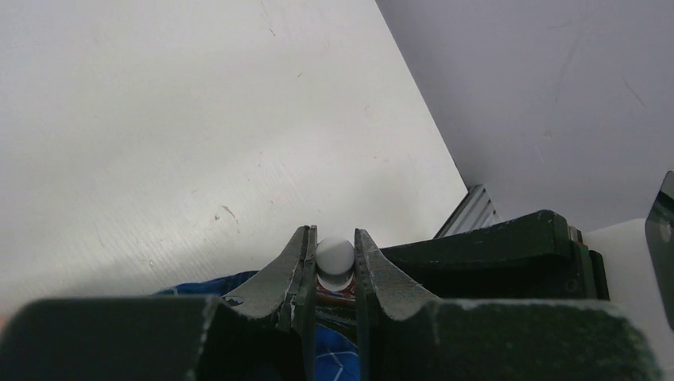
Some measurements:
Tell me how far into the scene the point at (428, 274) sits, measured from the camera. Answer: 168 mm
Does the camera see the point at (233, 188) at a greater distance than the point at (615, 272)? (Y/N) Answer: Y
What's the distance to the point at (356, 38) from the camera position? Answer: 594 mm
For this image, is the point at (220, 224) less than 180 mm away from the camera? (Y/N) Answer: N
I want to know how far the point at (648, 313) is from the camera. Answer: 122 mm
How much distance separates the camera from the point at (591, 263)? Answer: 142 mm
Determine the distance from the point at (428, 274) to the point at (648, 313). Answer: 82 mm
